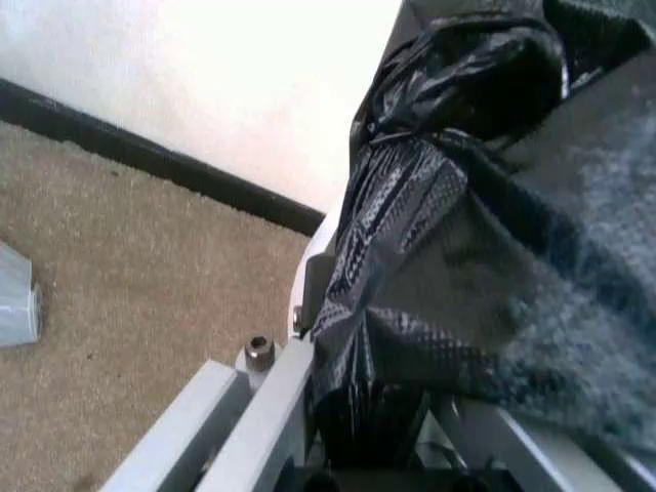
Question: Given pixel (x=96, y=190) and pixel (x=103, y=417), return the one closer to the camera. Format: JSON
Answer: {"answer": "pixel (x=103, y=417)"}

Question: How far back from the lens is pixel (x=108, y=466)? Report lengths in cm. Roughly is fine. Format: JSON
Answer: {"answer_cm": 36}

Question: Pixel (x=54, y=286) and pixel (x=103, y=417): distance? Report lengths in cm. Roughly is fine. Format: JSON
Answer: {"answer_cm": 13}

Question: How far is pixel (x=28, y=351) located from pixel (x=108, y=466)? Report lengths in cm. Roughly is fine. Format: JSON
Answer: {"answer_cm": 13}

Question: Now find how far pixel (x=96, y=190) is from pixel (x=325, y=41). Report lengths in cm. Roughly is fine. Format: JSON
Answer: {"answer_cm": 34}

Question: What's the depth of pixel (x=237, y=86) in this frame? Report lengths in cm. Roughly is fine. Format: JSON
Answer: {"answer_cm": 40}

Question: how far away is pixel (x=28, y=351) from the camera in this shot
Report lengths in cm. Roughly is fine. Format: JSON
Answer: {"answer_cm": 36}

